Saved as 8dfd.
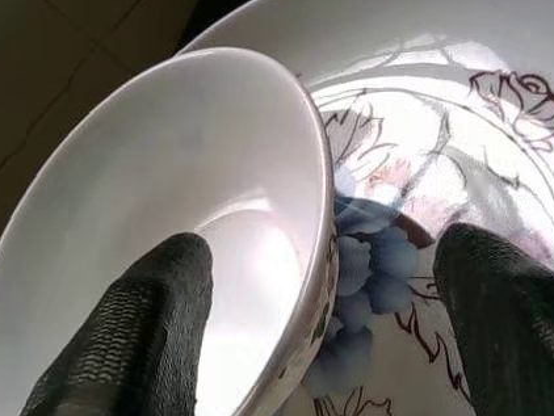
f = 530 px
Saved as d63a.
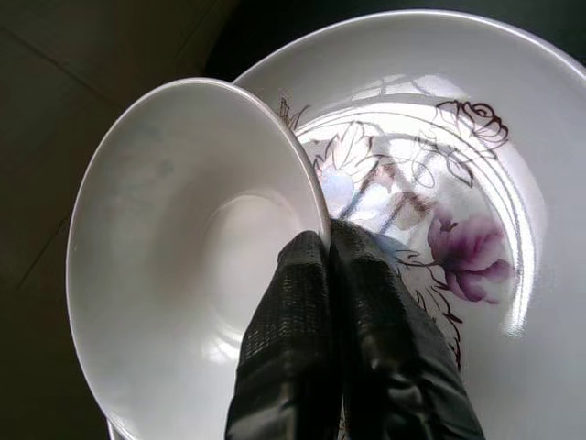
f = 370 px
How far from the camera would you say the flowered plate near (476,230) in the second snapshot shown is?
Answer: 12.3 cm.
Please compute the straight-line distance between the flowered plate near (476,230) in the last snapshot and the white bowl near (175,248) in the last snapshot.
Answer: 11.7 cm.
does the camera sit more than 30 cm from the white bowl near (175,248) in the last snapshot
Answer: No.
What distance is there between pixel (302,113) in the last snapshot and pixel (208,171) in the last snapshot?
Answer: 5.4 cm.
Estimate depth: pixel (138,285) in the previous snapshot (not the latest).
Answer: 7.6 cm.
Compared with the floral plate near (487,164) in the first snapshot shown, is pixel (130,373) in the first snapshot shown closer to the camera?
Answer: Yes.
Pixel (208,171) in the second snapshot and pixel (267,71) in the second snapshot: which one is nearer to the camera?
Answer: Pixel (208,171) in the second snapshot.
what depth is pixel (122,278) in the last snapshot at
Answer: 15.3 cm.
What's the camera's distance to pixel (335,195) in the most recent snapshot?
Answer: 15.3 cm.
